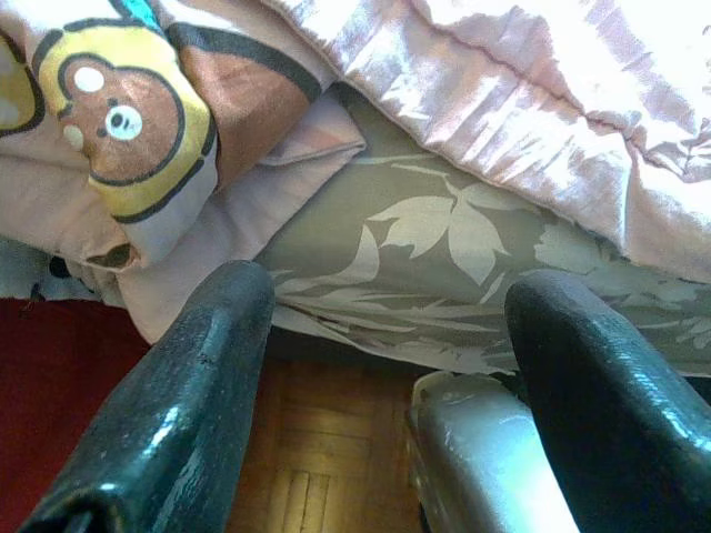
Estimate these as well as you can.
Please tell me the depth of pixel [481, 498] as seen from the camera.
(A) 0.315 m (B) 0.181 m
B
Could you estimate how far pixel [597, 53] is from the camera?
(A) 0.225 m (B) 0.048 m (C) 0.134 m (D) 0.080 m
A
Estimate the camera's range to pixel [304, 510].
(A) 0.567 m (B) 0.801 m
A
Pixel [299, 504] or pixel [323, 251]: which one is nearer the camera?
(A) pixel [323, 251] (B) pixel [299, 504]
A
